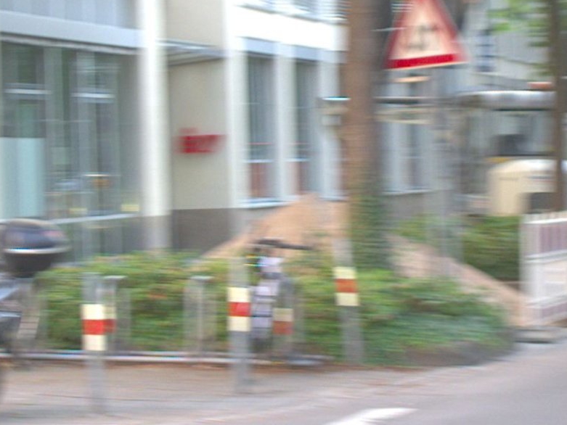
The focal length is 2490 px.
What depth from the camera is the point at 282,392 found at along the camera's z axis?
56.9ft

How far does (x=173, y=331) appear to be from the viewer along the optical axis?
65.6 ft

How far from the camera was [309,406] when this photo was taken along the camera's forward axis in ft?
54.4

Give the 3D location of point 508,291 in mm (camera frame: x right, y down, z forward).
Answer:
(2204, 765, 24583)

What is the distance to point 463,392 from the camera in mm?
17067

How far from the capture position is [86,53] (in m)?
34.1

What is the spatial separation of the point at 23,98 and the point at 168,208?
5265mm

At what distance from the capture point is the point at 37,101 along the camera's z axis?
111 feet

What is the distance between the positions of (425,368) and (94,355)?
8.43 feet

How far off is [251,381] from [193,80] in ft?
68.3

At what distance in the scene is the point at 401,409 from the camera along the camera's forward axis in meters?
15.9

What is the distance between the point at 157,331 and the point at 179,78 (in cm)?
1487

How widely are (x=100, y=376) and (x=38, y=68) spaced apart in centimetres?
1595

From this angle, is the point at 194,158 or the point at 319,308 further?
the point at 194,158

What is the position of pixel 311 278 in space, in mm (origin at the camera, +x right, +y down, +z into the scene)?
(209, 495, 18951)

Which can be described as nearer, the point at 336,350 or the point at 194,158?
the point at 336,350

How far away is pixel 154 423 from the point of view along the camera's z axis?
15551 mm

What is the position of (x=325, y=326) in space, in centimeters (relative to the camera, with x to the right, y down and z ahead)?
(33, 89, 1951)

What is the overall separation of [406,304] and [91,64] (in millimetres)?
13249

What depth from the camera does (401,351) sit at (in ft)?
63.3
